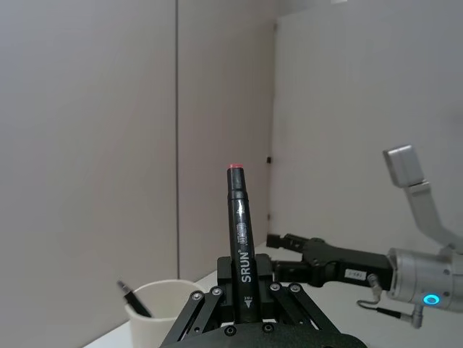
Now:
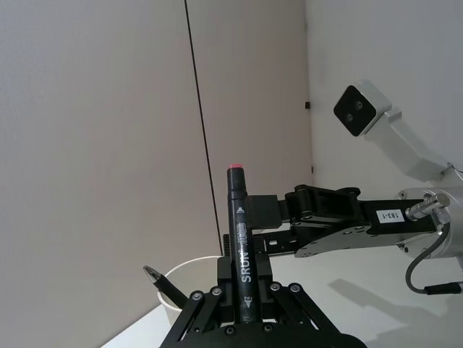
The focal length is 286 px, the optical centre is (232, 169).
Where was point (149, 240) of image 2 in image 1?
[116, 264]
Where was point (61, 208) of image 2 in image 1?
[47, 225]
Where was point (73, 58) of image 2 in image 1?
[82, 101]
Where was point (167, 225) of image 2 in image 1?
[134, 252]
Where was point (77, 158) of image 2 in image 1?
[69, 183]
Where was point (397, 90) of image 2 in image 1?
[342, 158]
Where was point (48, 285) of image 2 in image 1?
[20, 295]
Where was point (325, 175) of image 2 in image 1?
[279, 223]
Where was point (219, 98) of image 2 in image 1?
[195, 146]
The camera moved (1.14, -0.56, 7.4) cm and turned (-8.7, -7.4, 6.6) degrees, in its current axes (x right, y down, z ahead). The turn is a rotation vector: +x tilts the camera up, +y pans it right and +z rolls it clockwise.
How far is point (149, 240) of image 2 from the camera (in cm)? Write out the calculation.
In image 1: (116, 264)
Lens distortion: small
Without the rotation = (116, 264) rotated by (8.7, 7.4, -6.6) degrees = (169, 225)
Disparity in x = 169 - 149 = 20 px
Pixels from centre = 169 - 232 = -63 px
Depth = (focal length × move right - pixels from centre × move ahead) / disparity = (286 × 1.14 - (-63) × 7.4) / 20 = (326.04 - (-466.2)) / 20 = 792.24 / 20 = 39.6 cm
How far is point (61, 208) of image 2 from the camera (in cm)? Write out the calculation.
In image 1: (47, 225)
Lens distortion: small
Without the rotation = (47, 225) rotated by (8.7, 7.4, -6.6) degrees = (103, 196)
Disparity in x = 103 - 61 = 42 px
Pixels from centre = 103 - 232 = -129 px
Depth = (focal length × move right - pixels from centre × move ahead) / disparity = (286 × 1.14 - (-129) × 7.4) / 42 = (326.04 - (-954.6)) / 42 = 1280.64 / 42 = 30.5 cm
